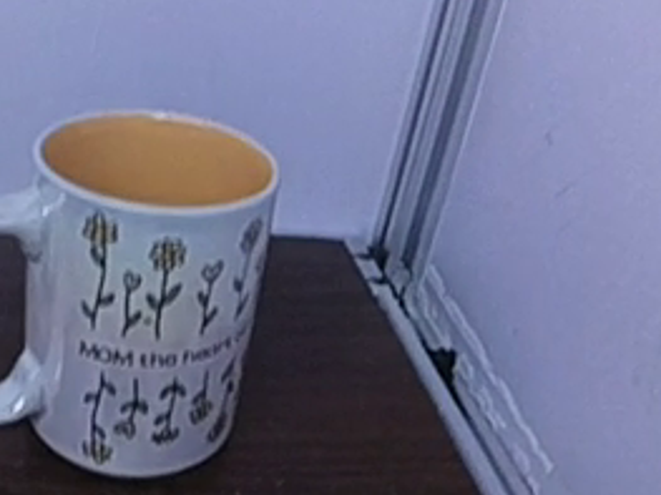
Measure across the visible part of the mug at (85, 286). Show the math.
Actual size ≈ 13.1 cm
Edge pixels: (52, 450), (121, 115)
Apparent size = √((121 − 52)² + (450 − 115)²) = 342 px
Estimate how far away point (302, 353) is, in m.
0.418
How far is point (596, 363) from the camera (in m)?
0.391
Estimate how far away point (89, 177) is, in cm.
31.2
